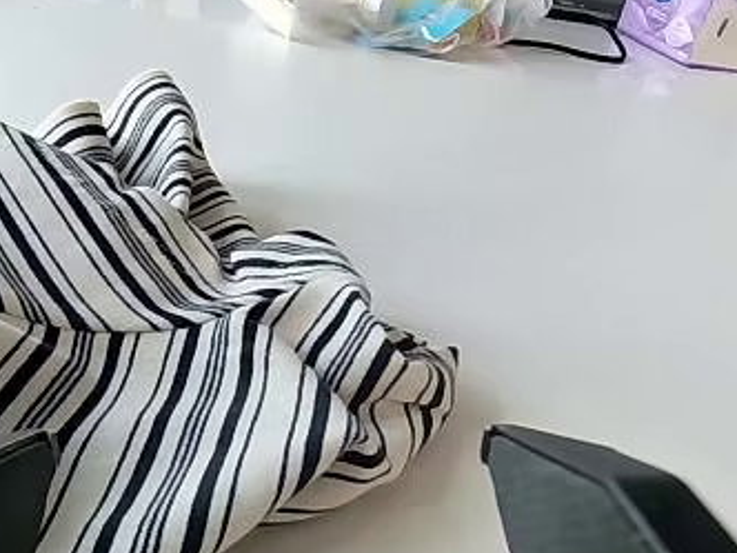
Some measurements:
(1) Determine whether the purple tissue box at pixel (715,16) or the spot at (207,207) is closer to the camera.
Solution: spot at (207,207)
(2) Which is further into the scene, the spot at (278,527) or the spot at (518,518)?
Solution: spot at (278,527)
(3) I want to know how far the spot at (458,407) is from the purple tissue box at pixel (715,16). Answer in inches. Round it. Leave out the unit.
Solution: 22
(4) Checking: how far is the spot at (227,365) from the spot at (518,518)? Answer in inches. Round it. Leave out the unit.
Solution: 3
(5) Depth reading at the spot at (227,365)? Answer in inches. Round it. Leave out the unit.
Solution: 6
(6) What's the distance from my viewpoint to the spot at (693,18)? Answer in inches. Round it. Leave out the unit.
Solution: 25
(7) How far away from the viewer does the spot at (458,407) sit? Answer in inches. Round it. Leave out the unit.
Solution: 8
